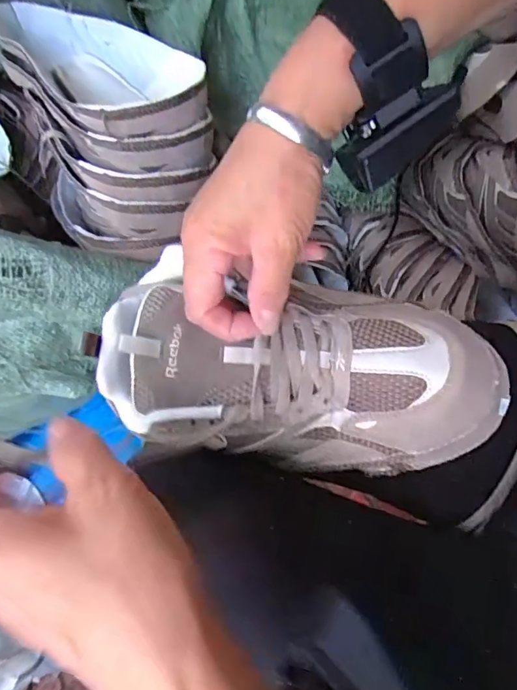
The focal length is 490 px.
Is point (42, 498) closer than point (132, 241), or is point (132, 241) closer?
point (132, 241)

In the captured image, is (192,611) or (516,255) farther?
(516,255)

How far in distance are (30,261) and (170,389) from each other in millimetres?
246

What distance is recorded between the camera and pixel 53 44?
1.805 feet

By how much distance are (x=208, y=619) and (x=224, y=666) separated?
15 millimetres

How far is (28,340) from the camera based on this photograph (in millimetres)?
498

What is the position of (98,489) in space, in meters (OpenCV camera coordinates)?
(-0.059, 0.053, 0.184)

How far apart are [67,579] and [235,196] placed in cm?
17.5

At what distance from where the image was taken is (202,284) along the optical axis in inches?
10.26

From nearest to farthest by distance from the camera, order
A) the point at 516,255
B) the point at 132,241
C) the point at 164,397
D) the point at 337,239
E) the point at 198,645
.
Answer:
the point at 198,645 → the point at 164,397 → the point at 132,241 → the point at 516,255 → the point at 337,239

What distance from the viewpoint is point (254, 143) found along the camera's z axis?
0.767 feet

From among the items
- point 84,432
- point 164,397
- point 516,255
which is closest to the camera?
point 84,432

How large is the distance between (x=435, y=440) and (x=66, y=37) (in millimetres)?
587

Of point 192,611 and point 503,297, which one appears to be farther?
point 503,297

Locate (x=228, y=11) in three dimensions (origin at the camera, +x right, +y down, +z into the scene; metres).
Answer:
(-0.043, -0.469, 0.671)

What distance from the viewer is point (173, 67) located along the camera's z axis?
1.840ft

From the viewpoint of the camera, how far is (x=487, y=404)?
0.902 ft

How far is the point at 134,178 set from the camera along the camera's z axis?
0.49 metres

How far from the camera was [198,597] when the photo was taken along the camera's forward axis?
0.17 m

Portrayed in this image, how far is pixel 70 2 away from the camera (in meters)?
0.58

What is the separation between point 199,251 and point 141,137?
28.8 centimetres

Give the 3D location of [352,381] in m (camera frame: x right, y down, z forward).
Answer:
(0.056, 0.021, 0.289)

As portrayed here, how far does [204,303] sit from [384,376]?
11.1cm
